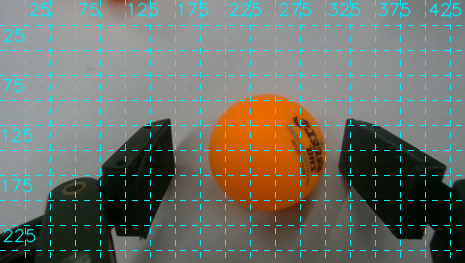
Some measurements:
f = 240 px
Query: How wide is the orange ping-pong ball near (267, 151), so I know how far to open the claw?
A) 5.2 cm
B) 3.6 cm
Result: B
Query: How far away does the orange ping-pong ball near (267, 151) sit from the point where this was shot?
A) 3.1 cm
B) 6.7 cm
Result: B
